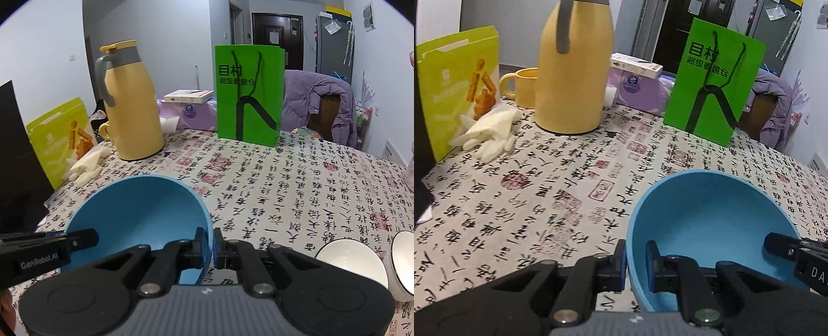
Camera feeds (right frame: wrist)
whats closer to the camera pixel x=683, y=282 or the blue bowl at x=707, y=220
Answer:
pixel x=683, y=282
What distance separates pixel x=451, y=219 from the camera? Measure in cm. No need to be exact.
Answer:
25 cm
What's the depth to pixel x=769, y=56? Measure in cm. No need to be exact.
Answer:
231 cm
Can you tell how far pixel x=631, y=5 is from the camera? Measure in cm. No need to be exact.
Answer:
249 cm
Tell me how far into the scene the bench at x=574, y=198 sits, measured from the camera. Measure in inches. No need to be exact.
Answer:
13 in
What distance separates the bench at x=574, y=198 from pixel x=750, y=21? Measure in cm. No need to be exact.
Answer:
319 cm
